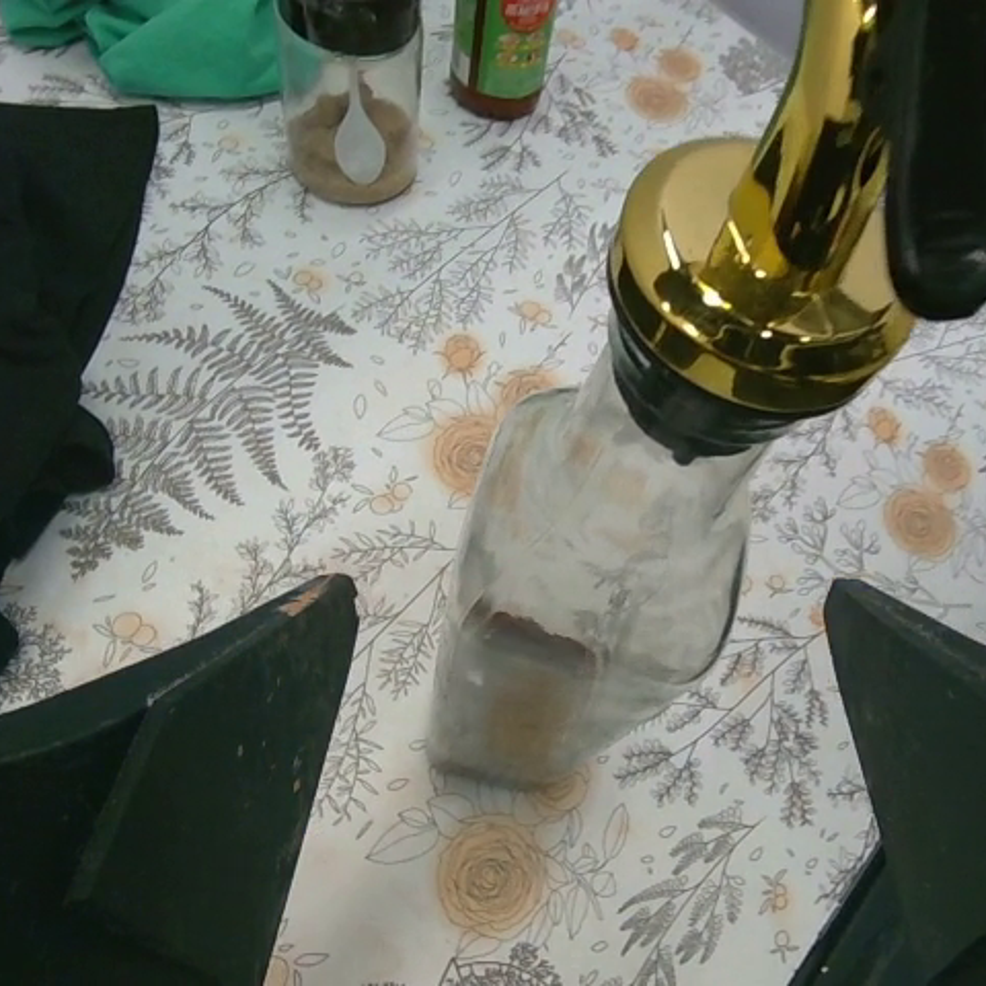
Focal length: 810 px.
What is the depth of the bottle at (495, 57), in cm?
42.7
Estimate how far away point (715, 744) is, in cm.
32.9
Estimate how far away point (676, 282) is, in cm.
8.5
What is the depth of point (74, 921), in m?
0.073
